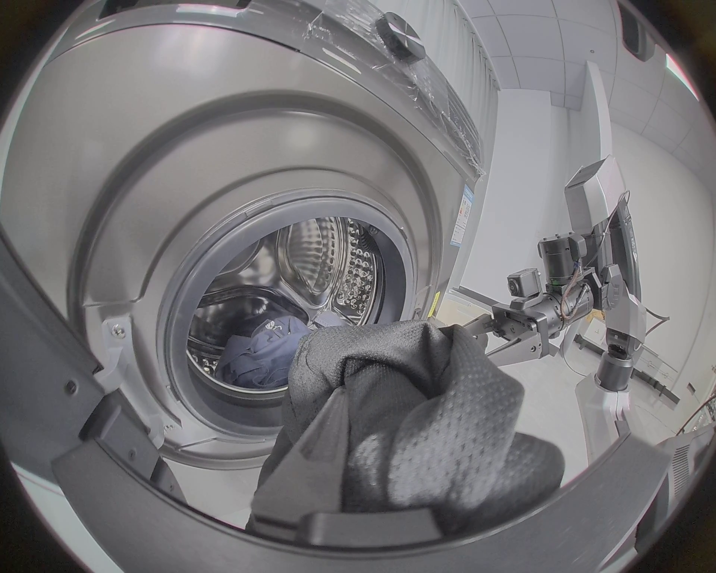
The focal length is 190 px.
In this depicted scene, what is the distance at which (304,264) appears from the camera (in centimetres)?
49.6

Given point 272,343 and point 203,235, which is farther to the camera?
point 272,343

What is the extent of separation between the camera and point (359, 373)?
96 mm

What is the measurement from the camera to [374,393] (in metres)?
0.083

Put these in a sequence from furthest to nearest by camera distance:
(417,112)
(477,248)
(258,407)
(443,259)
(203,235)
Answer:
1. (477,248)
2. (443,259)
3. (258,407)
4. (417,112)
5. (203,235)

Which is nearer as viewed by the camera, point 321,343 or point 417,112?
point 321,343

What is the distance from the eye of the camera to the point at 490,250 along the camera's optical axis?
2.020 m

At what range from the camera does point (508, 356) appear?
157 mm

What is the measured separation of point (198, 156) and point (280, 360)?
367mm

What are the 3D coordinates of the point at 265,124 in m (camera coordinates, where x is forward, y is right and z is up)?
(0.095, -0.060, 0.105)

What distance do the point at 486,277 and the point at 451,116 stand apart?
7.909ft

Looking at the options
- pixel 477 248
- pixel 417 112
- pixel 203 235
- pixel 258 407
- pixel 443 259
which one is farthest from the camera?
pixel 477 248

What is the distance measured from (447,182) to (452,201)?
1.60 inches

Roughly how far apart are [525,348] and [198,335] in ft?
1.987

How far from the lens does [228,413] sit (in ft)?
0.576

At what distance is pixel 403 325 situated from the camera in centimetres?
10.2

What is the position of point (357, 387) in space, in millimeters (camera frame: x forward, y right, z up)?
(89, 0, -50)

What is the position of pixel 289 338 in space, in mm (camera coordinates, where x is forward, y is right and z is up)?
(390, -144, -111)

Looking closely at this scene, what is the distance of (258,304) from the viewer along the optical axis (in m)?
0.491

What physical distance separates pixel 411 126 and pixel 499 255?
2.438 metres

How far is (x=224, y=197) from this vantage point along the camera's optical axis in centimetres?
10.2

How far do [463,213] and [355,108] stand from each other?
0.283 m

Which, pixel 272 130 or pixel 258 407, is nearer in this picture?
pixel 272 130
